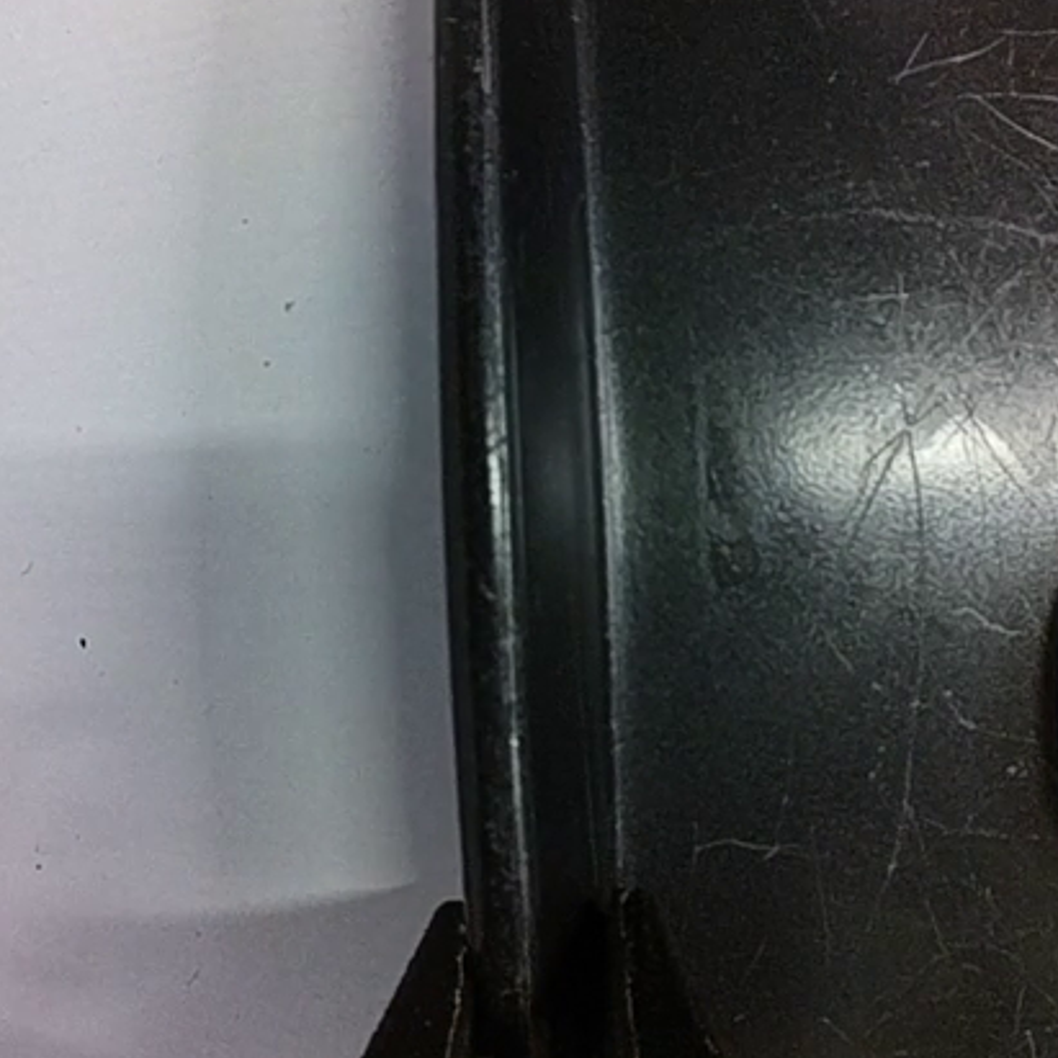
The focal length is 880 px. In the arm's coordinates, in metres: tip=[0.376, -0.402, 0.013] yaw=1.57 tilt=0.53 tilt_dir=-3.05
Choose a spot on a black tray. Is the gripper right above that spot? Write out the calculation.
Black tray: at (843, 189)
Spot straight below the gripper: (541, 920)
Gap right in the picture ≈ 0.038 m
Gap up in the picture ≈ 0.090 m
Picture right, in the arm's axes = (cos(yaw), sin(yaw)) = (cos(1.57), sin(1.57)) = (0.001, 1.000)
Picture up, in the arm's axes = (-sin(yaw), cos(yaw)) = (-1.000, 0.001)
Move = gap right * picture right + gap up * picture up = 0.038 * (0.001, 1.000) + 0.090 * (-1.000, 0.001) = (-0.090, 0.038) m
New position = tip + move = (0.376, -0.402) + (-0.090, 0.038) = (0.286, -0.364) m
Length of the move = sqrt((-0.090)^2 + 0.038^2) = 0.098 m
Lined up (within 0.02 m)? 0.098 >= 0.02, so no
